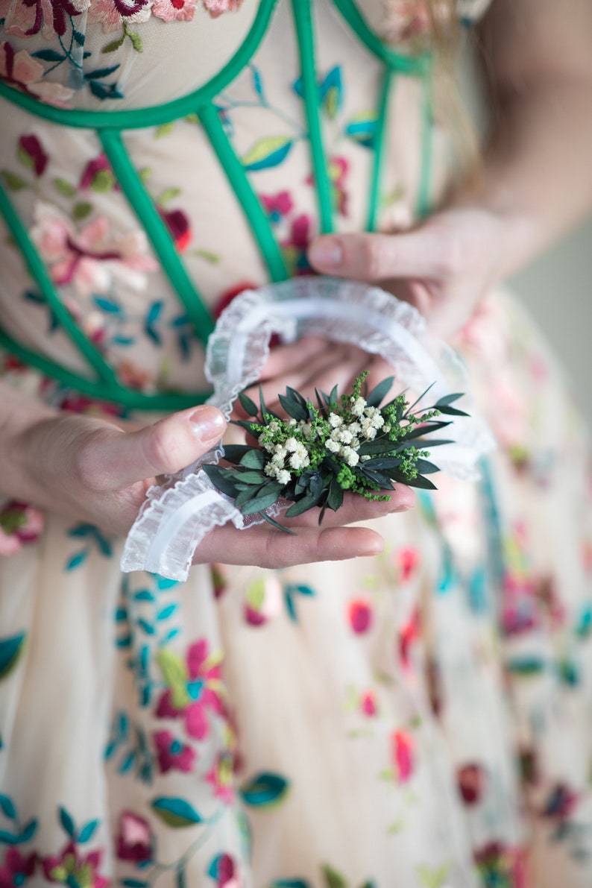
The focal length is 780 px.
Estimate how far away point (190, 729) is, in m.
0.35
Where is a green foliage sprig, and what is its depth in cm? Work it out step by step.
Position in the image: (331, 449)
Endpoints: (209, 476), (466, 414)
Apparent size = √((466 − 209)² + (476 − 414)²) = 264 px
Physical size ≈ 10.0 cm
Distance from the camera = focal length × physical size / apparent size = 780 × 10.0 / 264 = 29.5 cm
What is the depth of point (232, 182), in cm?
36.1
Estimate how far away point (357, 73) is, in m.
0.37
